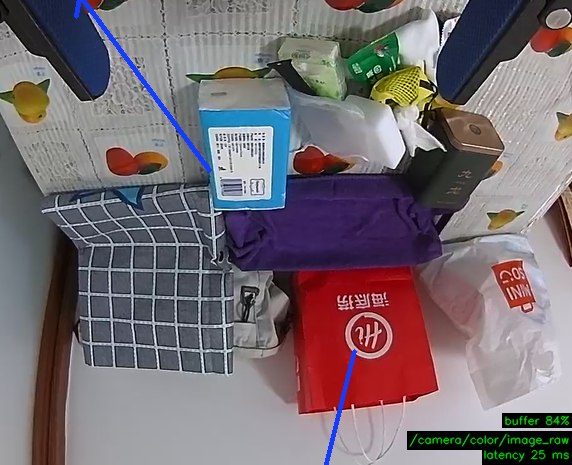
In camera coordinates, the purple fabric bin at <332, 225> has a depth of 62 cm.
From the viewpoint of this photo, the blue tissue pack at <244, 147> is 39 cm away.
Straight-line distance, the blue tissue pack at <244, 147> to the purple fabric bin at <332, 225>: 27 cm.
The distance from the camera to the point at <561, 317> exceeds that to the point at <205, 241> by 20 cm.
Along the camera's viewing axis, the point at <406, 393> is 59 cm out.
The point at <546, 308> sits 61 cm from the camera.
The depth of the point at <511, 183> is 56 cm.
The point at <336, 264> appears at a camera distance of 68 cm.
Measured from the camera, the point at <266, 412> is 68 cm away.
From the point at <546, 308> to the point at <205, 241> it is 64 cm.
